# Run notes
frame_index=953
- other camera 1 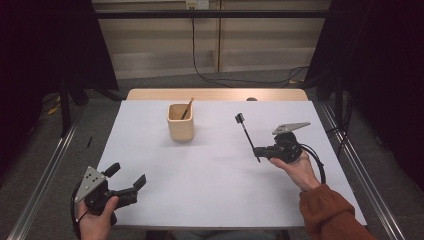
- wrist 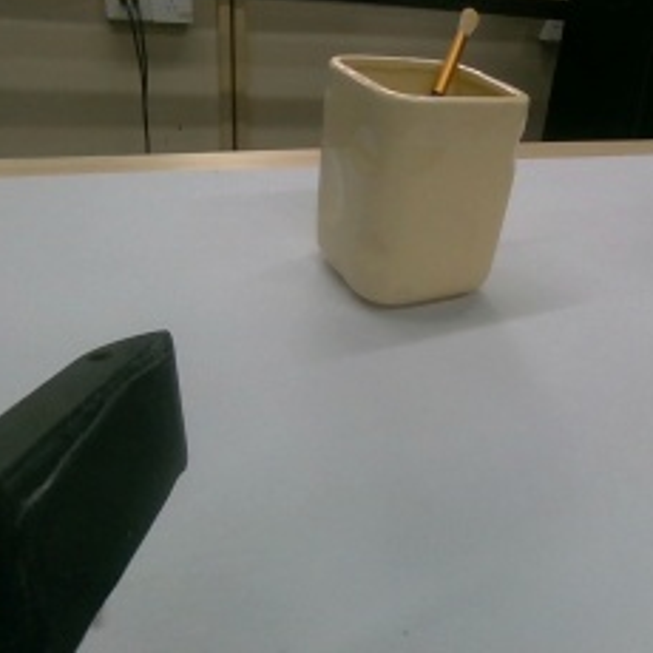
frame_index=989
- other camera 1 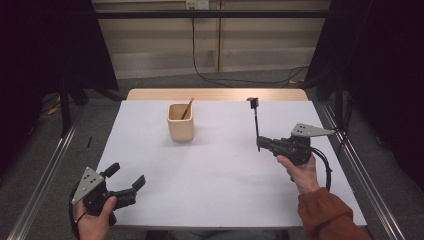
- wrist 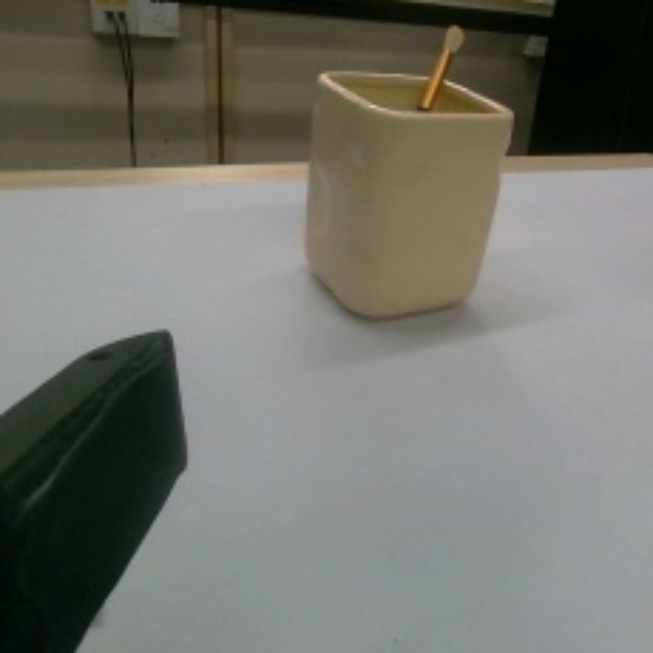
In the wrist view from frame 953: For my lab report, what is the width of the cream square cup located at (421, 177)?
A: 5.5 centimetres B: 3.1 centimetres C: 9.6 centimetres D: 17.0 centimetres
C: 9.6 centimetres
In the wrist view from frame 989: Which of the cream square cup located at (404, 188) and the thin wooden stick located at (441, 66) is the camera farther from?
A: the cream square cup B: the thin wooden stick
B: the thin wooden stick
